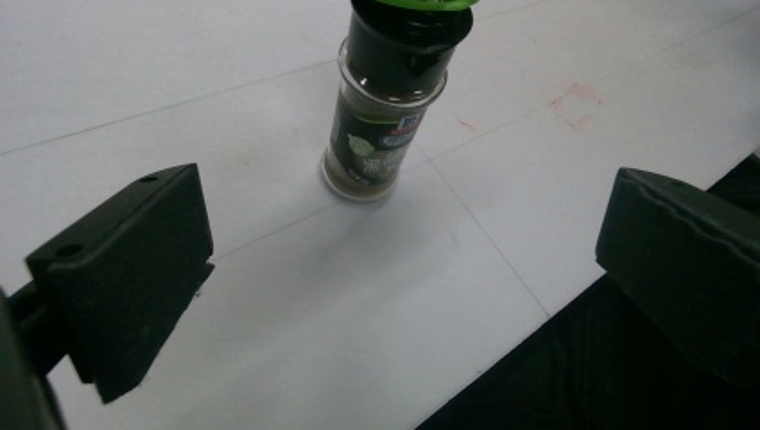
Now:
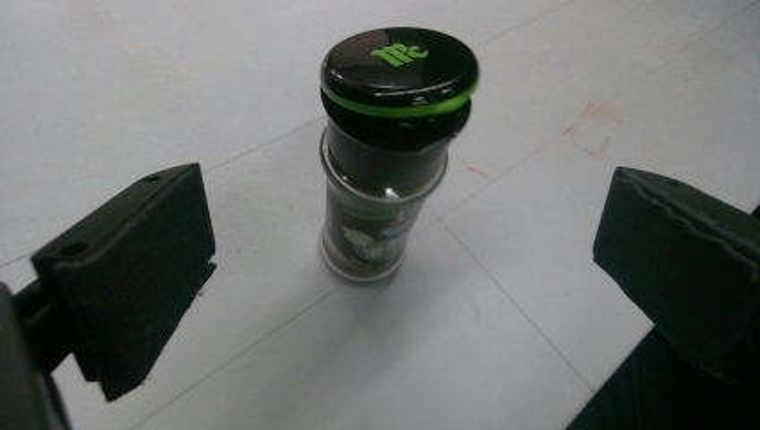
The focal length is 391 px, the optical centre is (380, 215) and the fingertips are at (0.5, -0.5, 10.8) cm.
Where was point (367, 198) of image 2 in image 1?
[375, 100]
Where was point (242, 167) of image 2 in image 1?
[255, 93]
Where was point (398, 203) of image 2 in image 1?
[401, 108]
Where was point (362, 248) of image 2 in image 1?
[363, 158]
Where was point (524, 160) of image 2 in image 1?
[511, 122]
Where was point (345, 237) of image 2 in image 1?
[348, 146]
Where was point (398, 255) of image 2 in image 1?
[392, 177]
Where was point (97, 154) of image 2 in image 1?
[119, 63]
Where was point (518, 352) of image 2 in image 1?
[487, 277]
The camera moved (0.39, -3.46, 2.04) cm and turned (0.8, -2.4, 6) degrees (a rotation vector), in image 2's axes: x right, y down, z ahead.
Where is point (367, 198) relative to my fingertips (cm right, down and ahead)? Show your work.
Same point in image 1: (375, 100)
Lens distortion: small
With the camera's turn undone = (375, 100) rotated by (-0.8, 2.4, -6) degrees = (380, 106)
Shift in y = 106 - 198 = -92 px
Pixels from centre = 106 - 215 = -109 px
Depth = (focal length * move down - pixels from centre * move ahead) / shift = (391 * (-3.46) - (-109) * 2.04) / (-92) = (-1352.86 - (-222.36)) / (-92) = -1130.5 / (-92) = 12.3 cm
Right of the camera = (x - centre x) * depth / focal length = (367 - 380) * 12.3 / 391 = -0.4 cm
Down from the camera = (y - centre y) * depth / focal length = (198 - 215) * 12.3 / 391 = -0.5 cm
From the fingertips = (right, down, depth) - fingertips = (-0.4, -0.5, 12.3) - (0.5, -0.5, 10.8) = (-0.9, 0.0, 1.5) cm
Would the fingertips close on that exact spot? maybe
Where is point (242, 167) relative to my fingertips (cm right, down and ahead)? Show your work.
Same point in image 1: (255, 93)
Lens distortion: small
With the camera's turn undone = (255, 93) rotated by (-0.8, 2.4, -6) degrees = (262, 113)
Shift in y = 113 - 167 = -54 px
Pixels from centre = 113 - 215 = -102 px
Depth = (focal length * move down - pixels from centre * move ahead) / shift = (391 * (-3.46) - (-102) * 2.04) / (-54) = (-1352.86 - (-208.08)) / (-54) = -1144.78 / (-54) = 21.2 cm
Right of the camera = (x - centre x) * depth / focal length = (242 - 380) * 21.2 / 391 = -7.5 cm
Down from the camera = (y - centre y) * depth / focal length = (167 - 215) * 21.2 / 391 = -2.6 cm
From the fingertips = (right, down, depth) - fingertips = (-7.5, -2.6, 21.2) - (0.5, -0.5, 10.8) = (-8.0, -2.1, 10.4) cm
Would the fingertips close on that exact spot? no
